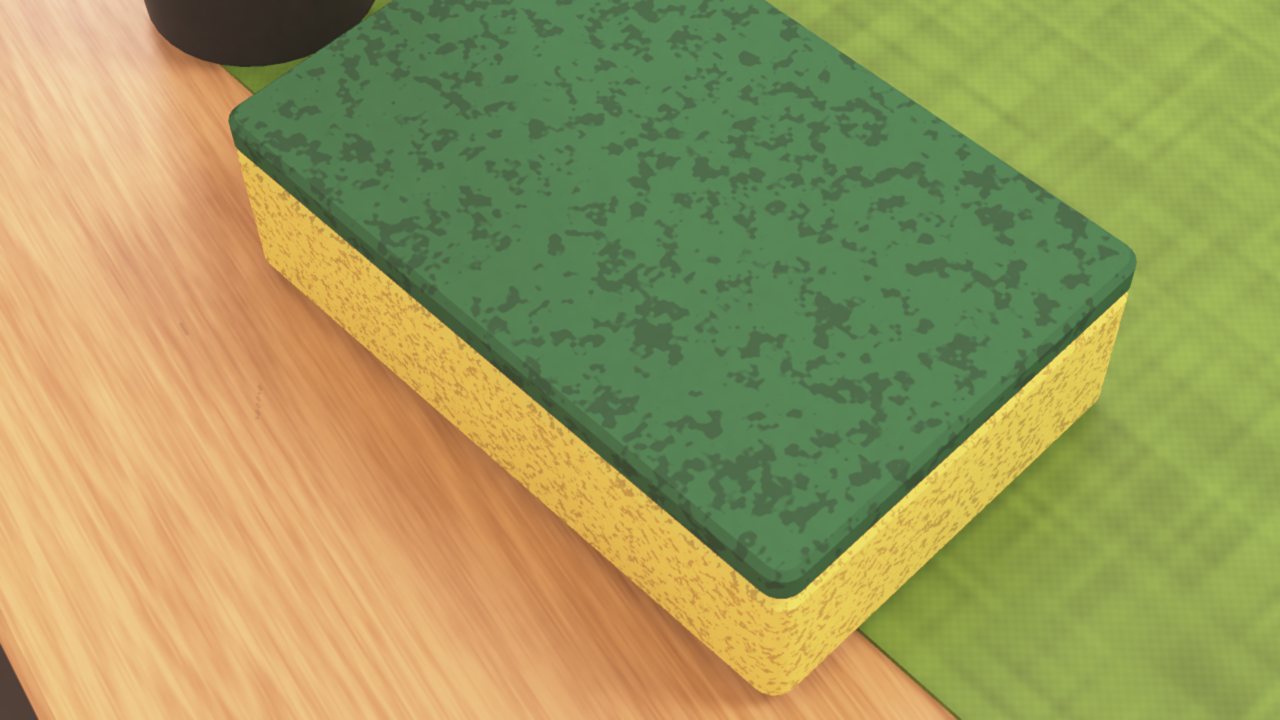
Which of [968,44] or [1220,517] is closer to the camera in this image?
[1220,517]

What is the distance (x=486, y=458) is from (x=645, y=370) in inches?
1.64

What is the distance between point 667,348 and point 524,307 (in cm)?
2.0

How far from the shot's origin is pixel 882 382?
25.4 centimetres

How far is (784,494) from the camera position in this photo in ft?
0.804

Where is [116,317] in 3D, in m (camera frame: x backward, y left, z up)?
(-0.305, 0.078, 0.006)

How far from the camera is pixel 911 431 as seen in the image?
0.250 meters

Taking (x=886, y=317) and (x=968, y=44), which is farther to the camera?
(x=968, y=44)

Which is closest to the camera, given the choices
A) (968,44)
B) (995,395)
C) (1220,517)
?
(995,395)

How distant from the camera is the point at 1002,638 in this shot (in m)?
0.269

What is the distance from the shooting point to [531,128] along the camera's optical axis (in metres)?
0.280

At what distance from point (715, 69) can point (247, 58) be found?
0.087 meters

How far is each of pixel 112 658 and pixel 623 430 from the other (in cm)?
7.8

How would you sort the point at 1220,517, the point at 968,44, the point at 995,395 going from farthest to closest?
1. the point at 968,44
2. the point at 1220,517
3. the point at 995,395

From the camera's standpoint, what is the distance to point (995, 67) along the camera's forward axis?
329 mm

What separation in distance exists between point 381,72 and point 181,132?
5.4cm

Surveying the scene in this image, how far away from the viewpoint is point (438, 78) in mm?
286

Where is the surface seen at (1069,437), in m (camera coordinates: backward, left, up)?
(-0.287, -0.060, -0.011)

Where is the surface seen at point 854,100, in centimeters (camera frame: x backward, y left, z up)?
(-28.2, -3.0, 3.6)

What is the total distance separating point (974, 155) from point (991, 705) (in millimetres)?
73

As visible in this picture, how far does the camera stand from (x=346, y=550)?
0.280 m

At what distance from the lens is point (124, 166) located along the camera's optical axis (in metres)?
0.322
